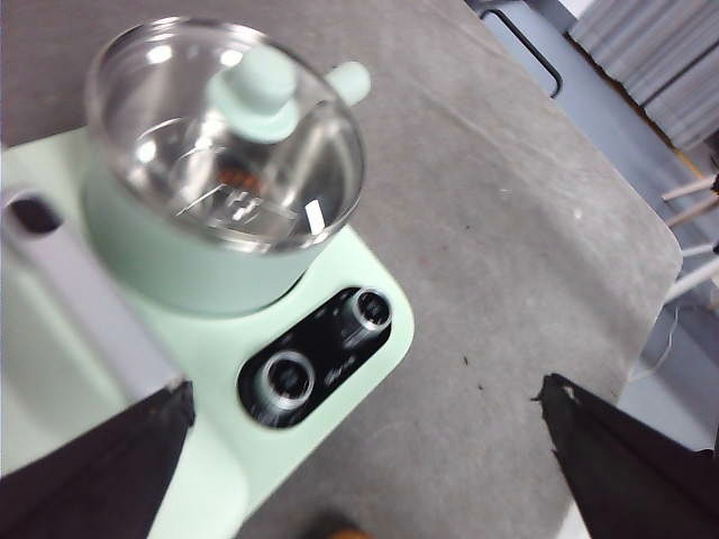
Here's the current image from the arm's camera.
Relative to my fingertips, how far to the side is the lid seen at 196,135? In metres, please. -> 0.102 m left
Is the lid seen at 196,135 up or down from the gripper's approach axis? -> up
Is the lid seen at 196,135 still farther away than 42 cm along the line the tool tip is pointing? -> no
